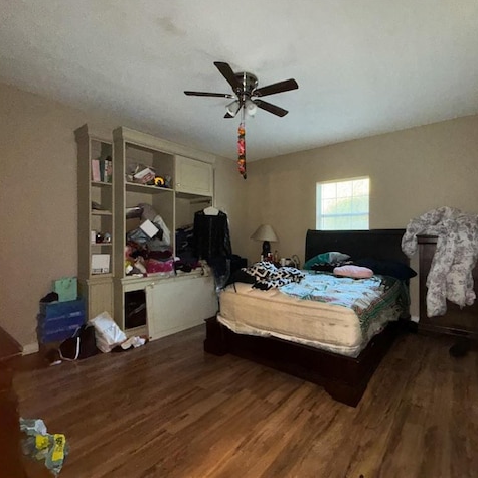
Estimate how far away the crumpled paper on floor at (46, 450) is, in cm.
96.9
